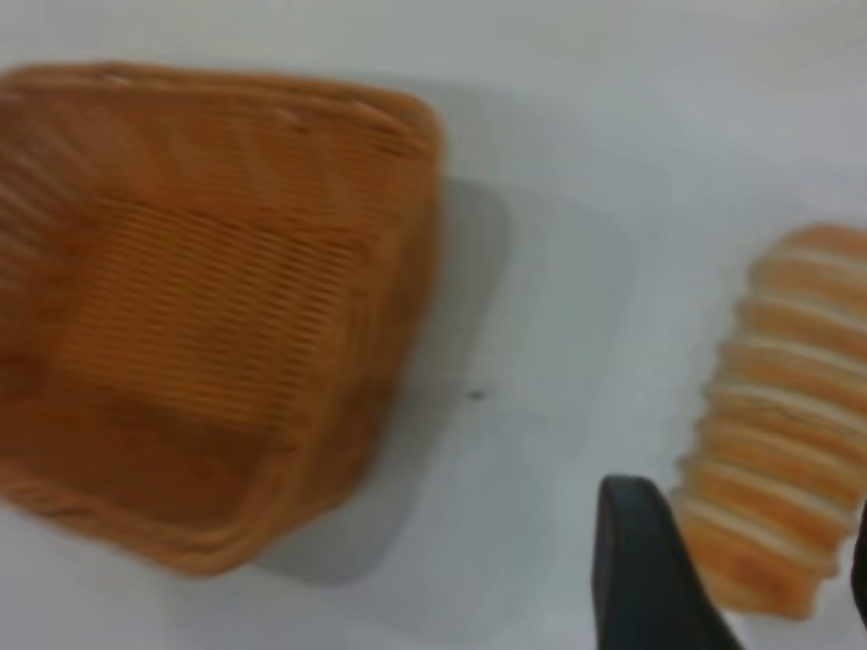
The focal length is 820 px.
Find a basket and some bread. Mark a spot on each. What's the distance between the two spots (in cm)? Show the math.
Basket: pixel (218, 237), depth: about 47.6 cm
Bread: pixel (766, 501), depth: about 29.1 cm
Gap in the image plane: about 26.5 cm
Depth gap = 47.6 - 29.1 = 18.5 cm
Total distance = sqrt(gap in the image plane^2 + depth gap^2) = sqrt(26.5^2 + 18.5^2) = 32.3 cm
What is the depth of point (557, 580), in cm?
34.5
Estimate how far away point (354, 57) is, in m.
0.51
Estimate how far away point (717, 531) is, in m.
0.29
